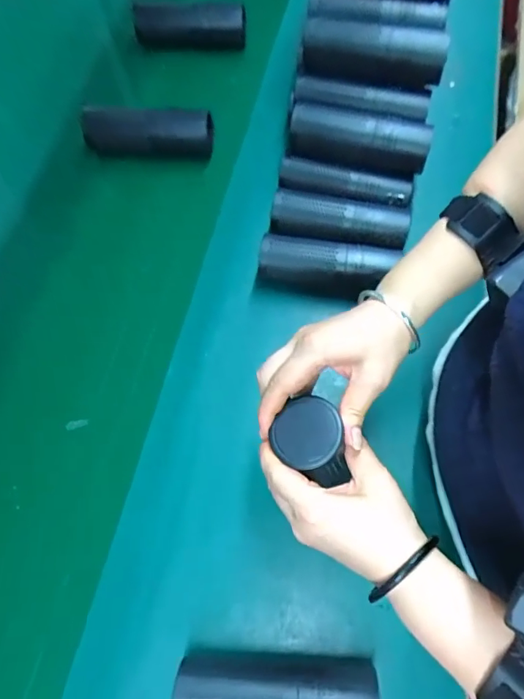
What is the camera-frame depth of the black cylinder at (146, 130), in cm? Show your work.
Edge pixels: (82, 131), (213, 135)
Real size parallel to the image plane ≈ 17.4 cm
Size in pixels = sqrt((213 - 82)^2 + (135 - 131)^2) = 131 px
Focal length ≈ 480 px
Distance from the camera = focal length * real size / size in pixels = 480 * 17.4 / 131 = 63.8 cm
